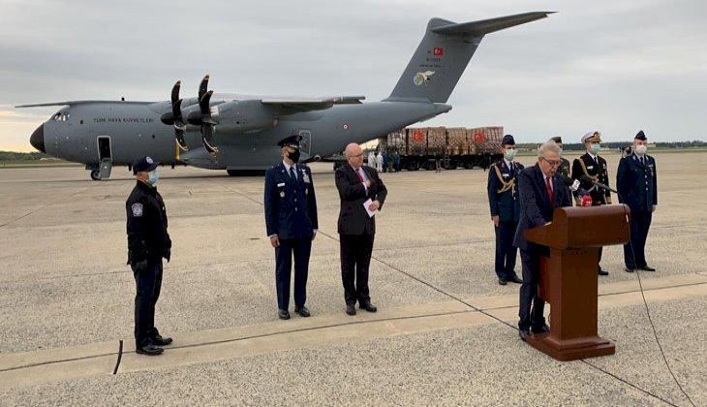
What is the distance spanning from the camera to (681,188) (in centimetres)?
1847

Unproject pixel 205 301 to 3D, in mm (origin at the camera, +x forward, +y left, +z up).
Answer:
(5844, 1707, -1136)

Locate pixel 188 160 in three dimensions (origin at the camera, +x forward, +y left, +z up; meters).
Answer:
(24.53, 8.01, 2.09)

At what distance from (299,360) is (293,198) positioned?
1.85 metres

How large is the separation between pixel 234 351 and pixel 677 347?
12.4 feet

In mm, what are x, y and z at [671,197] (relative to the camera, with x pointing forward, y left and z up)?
(15680, -9868, 195)

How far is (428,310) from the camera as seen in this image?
543 centimetres

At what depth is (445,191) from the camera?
62.1 feet

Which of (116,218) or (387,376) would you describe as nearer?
(387,376)

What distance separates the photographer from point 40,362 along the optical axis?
419 centimetres

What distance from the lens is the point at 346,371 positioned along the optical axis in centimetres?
392

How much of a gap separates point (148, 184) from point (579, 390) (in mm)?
3867

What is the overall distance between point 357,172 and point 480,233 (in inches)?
207

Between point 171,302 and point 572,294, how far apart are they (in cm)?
426

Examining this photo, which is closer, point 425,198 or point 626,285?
point 626,285

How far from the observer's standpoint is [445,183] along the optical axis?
22750 millimetres

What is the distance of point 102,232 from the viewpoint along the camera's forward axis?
10547mm

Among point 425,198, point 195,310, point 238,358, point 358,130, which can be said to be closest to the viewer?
point 238,358

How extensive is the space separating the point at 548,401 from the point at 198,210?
11762mm

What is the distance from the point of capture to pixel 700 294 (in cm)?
582

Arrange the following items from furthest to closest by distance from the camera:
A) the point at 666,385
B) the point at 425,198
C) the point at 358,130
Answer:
the point at 358,130, the point at 425,198, the point at 666,385

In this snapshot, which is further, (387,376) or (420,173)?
(420,173)

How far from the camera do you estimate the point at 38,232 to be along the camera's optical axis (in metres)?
10.6
